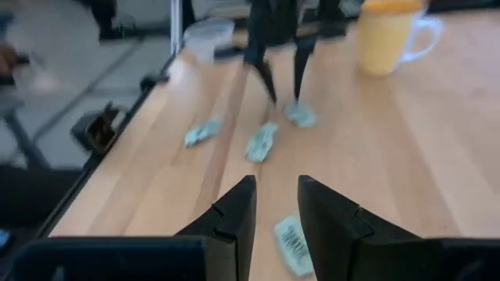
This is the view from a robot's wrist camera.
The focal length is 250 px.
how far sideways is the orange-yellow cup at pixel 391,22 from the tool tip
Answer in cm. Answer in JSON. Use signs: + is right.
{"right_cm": 19}
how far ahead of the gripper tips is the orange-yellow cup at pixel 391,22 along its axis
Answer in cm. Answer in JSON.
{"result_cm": 30}
